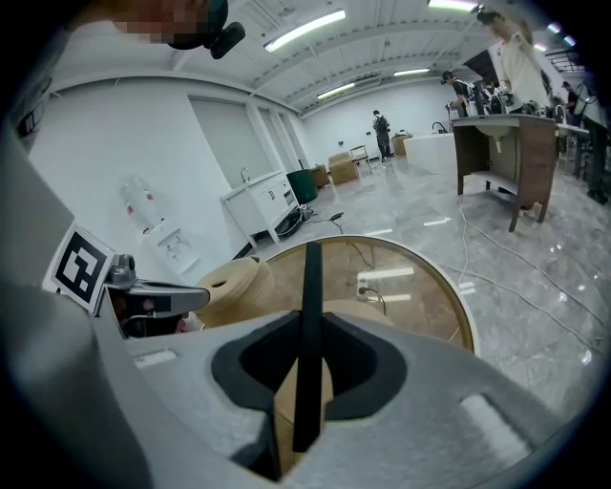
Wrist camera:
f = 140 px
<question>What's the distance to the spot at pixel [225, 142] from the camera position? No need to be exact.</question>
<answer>About 1.9 metres from the camera.</answer>
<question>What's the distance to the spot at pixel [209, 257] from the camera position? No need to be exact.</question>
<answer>About 1.4 metres from the camera.</answer>
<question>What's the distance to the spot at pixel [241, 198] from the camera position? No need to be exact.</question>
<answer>About 1.6 metres from the camera.</answer>
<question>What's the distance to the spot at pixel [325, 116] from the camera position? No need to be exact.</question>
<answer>About 4.2 metres from the camera.</answer>
